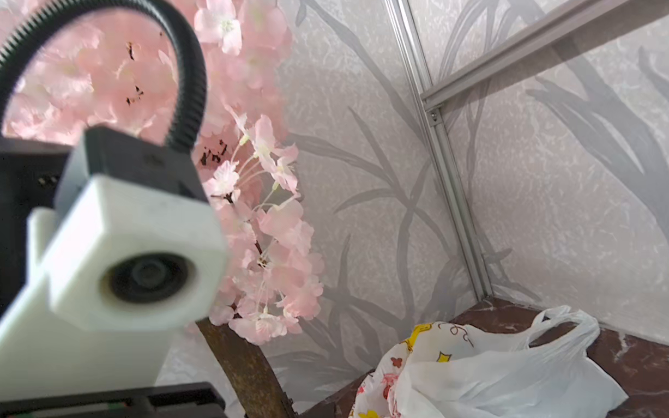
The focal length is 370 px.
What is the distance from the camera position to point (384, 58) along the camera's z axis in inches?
28.84

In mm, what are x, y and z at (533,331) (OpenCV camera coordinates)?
(281, 160, 470)

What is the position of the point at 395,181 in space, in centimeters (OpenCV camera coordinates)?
(12.4, -4.7, 73.5)

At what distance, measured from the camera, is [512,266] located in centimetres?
66.2

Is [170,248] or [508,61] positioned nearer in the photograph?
[170,248]

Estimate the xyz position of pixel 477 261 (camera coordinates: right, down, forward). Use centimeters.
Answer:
(30.7, 10.6, 74.4)

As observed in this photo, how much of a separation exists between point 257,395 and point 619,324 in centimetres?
53.0

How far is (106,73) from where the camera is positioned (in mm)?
323

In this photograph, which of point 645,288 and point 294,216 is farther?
point 645,288

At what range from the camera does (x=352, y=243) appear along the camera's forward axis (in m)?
0.71

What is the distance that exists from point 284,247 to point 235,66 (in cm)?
14.0

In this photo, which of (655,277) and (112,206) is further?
(655,277)

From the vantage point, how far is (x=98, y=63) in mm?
318

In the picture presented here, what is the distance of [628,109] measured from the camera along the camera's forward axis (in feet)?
1.31

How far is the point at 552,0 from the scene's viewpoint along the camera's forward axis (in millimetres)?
452

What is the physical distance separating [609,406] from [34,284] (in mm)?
451

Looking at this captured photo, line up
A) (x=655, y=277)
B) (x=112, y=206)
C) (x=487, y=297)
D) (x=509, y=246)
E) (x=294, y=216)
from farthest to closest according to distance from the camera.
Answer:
1. (x=487, y=297)
2. (x=509, y=246)
3. (x=655, y=277)
4. (x=294, y=216)
5. (x=112, y=206)

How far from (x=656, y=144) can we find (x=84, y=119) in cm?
56.9

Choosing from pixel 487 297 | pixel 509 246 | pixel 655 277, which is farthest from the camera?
pixel 487 297

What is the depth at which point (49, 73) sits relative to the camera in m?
0.32

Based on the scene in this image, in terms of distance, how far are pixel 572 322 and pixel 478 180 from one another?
29.4 centimetres

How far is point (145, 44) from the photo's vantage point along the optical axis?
32.7 centimetres

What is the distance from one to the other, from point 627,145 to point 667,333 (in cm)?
23.7
